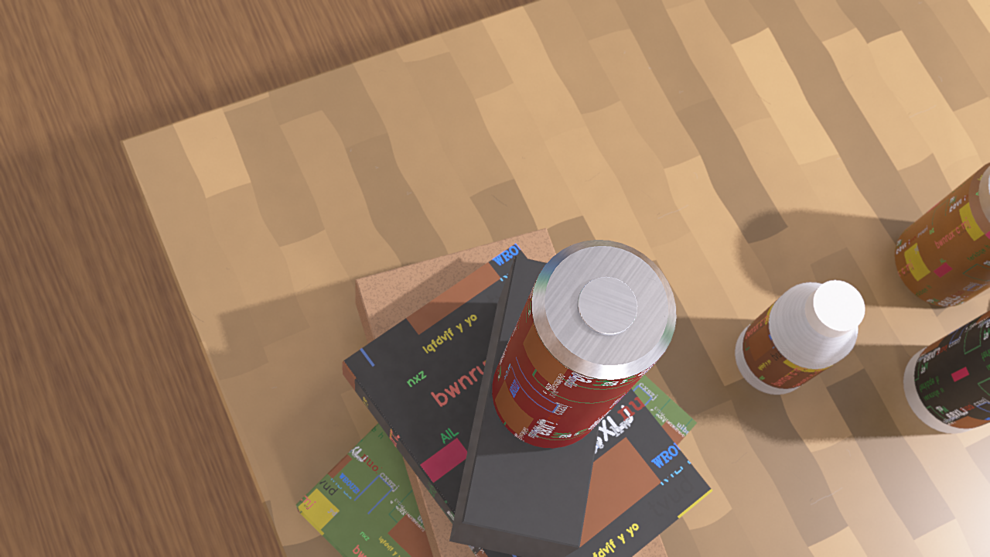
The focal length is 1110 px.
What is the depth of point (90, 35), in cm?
158.1
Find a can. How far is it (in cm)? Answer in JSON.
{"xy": [571, 359], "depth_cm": 38.9}
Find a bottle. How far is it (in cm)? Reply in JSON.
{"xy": [800, 336], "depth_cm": 64.2}
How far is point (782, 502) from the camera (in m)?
0.695
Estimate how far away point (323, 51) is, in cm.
161.6
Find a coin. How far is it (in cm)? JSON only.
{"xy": [607, 305], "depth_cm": 39.3}
